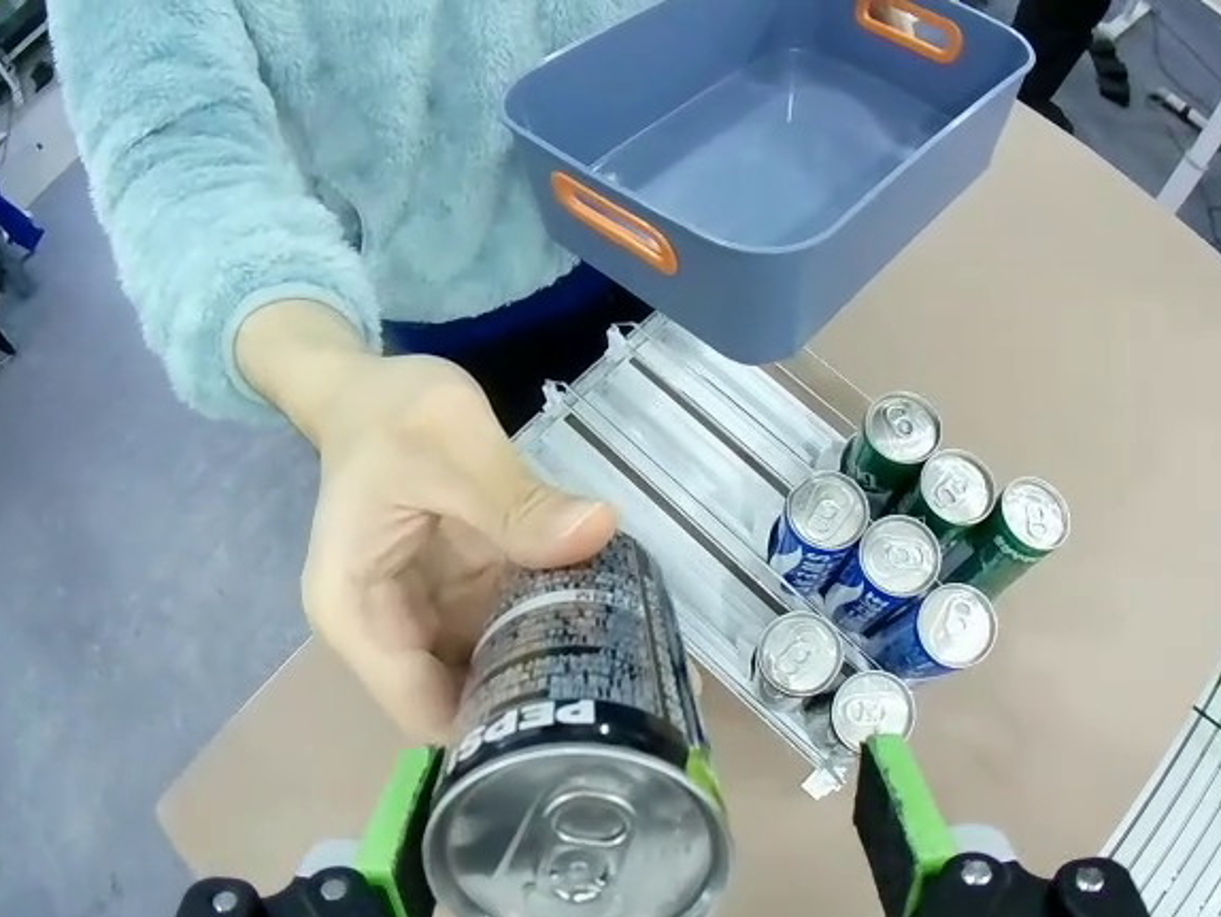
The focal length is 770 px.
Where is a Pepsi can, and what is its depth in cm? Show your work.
Position in the image: (892, 569)
Edge pixels: (856, 550), (907, 601)
Span in pixels = √((907 - 856)² + (601 - 550)²) = 72 px
Physical span ≈ 4.4 cm
Distance = focal length · physical span / span in pixels = 770 · 4.4 / 72 = 47.1 cm
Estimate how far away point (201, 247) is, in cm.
27.6
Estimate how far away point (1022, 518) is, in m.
0.448
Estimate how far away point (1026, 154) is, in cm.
72.6
